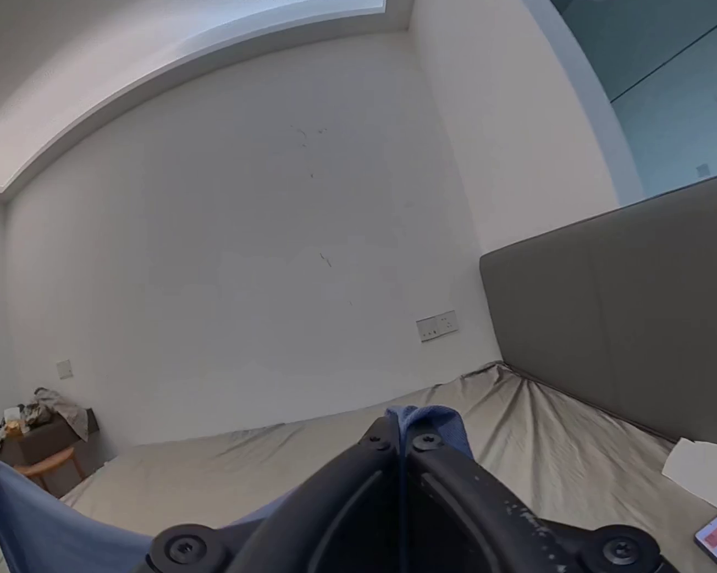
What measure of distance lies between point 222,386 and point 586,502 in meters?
1.411

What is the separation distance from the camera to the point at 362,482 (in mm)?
70

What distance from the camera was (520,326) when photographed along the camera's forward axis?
989 millimetres

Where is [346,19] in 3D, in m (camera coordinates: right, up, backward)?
(-0.130, 1.403, -1.259)

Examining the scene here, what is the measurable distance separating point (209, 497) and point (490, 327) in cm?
128.3

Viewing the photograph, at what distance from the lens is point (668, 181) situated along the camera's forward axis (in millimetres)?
2840

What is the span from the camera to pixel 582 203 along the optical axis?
607 millimetres

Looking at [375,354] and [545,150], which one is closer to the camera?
[545,150]

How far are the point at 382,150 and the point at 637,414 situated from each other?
1.375m

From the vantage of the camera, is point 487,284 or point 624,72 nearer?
point 487,284

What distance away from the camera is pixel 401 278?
4.341 ft

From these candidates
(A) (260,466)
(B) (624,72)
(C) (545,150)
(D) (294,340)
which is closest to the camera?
(C) (545,150)

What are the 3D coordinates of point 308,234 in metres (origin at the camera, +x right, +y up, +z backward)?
(-0.220, 0.225, -1.343)

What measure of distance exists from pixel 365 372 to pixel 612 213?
3.612 ft

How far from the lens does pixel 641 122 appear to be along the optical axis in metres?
2.978

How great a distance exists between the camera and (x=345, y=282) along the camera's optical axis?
1.330 m

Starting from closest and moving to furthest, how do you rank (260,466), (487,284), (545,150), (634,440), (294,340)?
(634,440), (545,150), (260,466), (487,284), (294,340)

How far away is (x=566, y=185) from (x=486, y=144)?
452 millimetres

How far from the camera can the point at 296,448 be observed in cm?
103.6

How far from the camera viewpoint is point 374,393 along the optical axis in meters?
1.308

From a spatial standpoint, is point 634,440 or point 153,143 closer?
point 634,440

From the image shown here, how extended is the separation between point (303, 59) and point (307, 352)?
4.906 feet

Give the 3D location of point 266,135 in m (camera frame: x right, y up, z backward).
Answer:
(-0.466, 0.719, -1.368)
